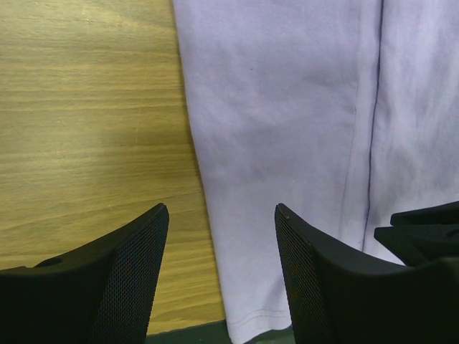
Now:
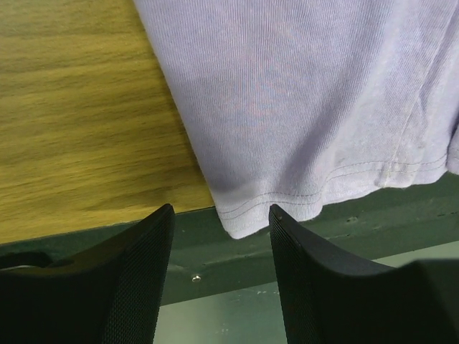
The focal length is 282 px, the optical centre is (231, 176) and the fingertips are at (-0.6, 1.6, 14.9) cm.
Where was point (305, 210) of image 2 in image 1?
[282, 321]
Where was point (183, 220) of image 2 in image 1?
[201, 331]
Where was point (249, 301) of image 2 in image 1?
out of view
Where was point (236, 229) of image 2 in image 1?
[238, 337]
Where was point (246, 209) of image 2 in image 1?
[246, 321]
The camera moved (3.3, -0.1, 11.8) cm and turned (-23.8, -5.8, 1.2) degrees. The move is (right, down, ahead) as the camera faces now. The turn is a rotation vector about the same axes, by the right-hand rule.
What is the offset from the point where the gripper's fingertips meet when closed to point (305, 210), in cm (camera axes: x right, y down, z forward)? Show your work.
In image 1: (282, 321)
Lens distortion: small, but there's too little parallax to triangulate reliably
Depth ≈ 16.3 cm
Right of the camera = (x - centre x) × depth / focal length = (305 - 231) × 16.3 / 282 = 4.3 cm
Down from the camera = (y - centre y) × depth / focal length = (210 - 176) × 16.3 / 282 = 2.0 cm
Offset = (right, down, depth) - fingertips = (4.3, 2.0, 16.3) - (-0.6, 1.6, 14.9) = (4.9, 0.4, 1.4) cm
Between the fingers? maybe
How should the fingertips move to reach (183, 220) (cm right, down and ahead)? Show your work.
In image 1: (201, 331)
Lens distortion: small
With the camera's turn undone = (201, 331) rotated by (23.8, 5.8, -1.2) degrees = (234, 200)
Shift in x = 234 - 183 = 51 px
Pixels from centre = 234 - 231 = 3 px
Depth = (focal length × move right - pixels from centre × move ahead) / shift = (282 × 3.3 - 3 × 11.8) / 51 = (930.6 - 35.4) / 51 = 895.2 / 51 = 17.6 cm
Right of the camera = (x - centre x) × depth / focal length = (183 - 231) × 17.6 / 282 = -3.0 cm
Down from the camera = (y - centre y) × depth / focal length = (220 - 176) × 17.6 / 282 = 2.7 cm
Offset = (right, down, depth) - fingertips = (-3.0, 2.7, 17.6) - (-0.6, 1.6, 14.9) = (-2.4, 1.1, 2.7) cm
Between the fingers? no
